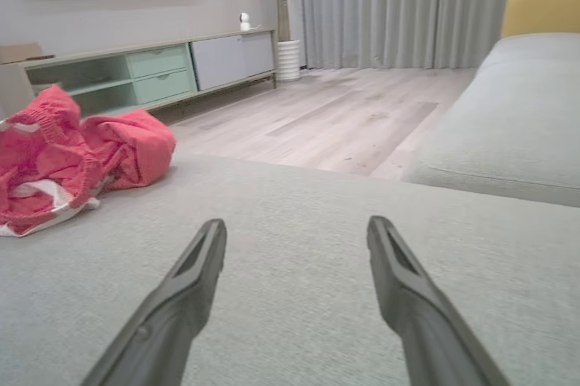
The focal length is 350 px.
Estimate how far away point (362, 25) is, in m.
3.613
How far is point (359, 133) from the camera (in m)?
1.816
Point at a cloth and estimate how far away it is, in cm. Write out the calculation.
Pixel: (52, 160)
Endpoints: (35, 99), (83, 208)
Span in the image = sqrt((83 - 35)**2 + (208 - 99)**2) = 119 px
True span ~ 13.8 cm
Depth = focal length * true span / span in the image = 350 * 13.8 / 119 = 40.6 cm
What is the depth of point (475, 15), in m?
3.075
